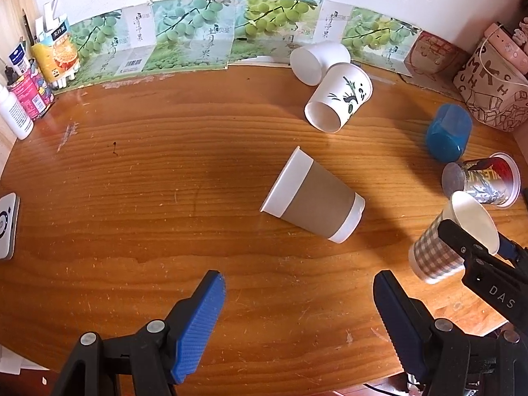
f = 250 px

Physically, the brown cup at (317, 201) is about 0.08 meters in length.
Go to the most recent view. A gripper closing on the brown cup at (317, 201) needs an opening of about 0.06 meters.
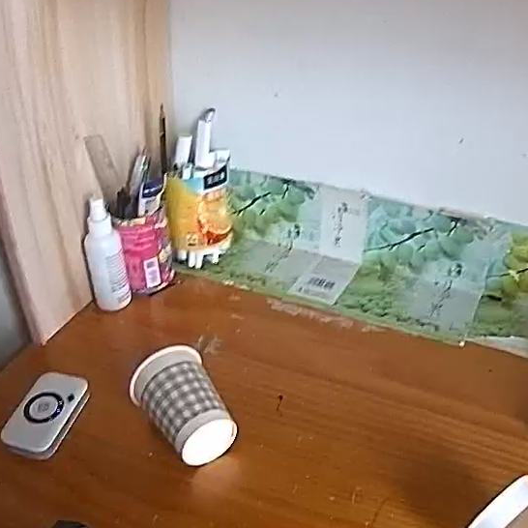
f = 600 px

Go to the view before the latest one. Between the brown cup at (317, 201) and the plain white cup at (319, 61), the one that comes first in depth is the brown cup.
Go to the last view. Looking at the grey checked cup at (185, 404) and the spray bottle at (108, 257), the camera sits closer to the grey checked cup.
